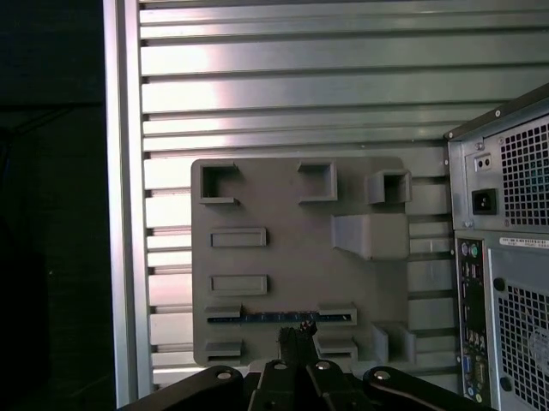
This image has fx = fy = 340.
[request] I'm trying to figure out if pixel (50, 203) or pixel (432, 154) is closer to the camera. Which? Tell me briefly.
[reply] Going with pixel (432, 154).
[request] i need the depth for the thin dark green ram stick near (258, 318)
Answer in a sentence.
[reply] The camera is 33.0 centimeters from the thin dark green ram stick near (258, 318).
[request] Estimate depth: pixel (214, 181). Tell me briefly.
[reply] Roughly 34.4 centimeters.
[request] From the camera's point of view, is pixel (268, 90) or pixel (291, 346) farther away? Answer in a sentence.
[reply] The farther one is pixel (268, 90).
[request] What distance separates pixel (383, 46) from the camera? Tell me briefly.
[reply] Maybe 35.7 centimeters.
[request] Range to pixel (183, 327)? Tell me briefly.
[reply] Depth: 34.5 centimeters.
